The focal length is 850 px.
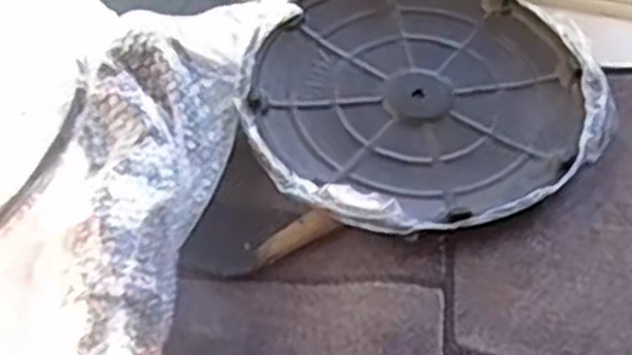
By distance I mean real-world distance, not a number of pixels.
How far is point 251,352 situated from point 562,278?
0.935 feet

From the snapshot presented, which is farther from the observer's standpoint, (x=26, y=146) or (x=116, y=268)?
(x=26, y=146)

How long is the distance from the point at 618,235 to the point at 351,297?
0.852ft

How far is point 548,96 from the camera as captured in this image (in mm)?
885

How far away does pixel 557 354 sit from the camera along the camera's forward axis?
2.323 ft

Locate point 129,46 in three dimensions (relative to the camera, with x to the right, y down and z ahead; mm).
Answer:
(-173, -123, 821)

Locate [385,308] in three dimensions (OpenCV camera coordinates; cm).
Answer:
(6.2, 11.5, 74.6)

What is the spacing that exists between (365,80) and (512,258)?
0.853 ft

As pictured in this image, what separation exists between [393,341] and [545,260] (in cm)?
16.8

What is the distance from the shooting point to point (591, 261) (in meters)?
0.77

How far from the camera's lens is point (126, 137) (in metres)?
0.76

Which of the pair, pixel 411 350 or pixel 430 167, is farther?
pixel 430 167

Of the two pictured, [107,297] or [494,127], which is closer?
[107,297]

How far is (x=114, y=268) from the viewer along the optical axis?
2.130ft

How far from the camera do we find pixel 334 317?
29.48 inches

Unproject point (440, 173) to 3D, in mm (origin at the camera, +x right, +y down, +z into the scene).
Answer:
(124, -4, 842)

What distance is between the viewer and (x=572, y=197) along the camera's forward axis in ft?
2.68

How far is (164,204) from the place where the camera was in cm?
72.4

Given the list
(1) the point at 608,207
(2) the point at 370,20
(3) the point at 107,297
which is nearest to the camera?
(3) the point at 107,297

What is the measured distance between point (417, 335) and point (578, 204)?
21.8 centimetres

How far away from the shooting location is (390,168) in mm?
842

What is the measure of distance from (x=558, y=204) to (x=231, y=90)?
34.8 centimetres

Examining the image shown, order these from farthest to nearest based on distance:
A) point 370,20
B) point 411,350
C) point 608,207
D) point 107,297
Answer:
point 370,20 > point 608,207 > point 411,350 > point 107,297
